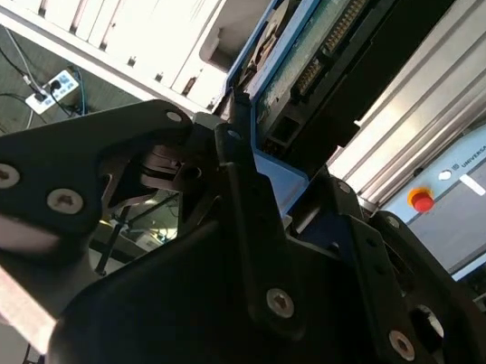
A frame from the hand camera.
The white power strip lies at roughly 54in from the camera.
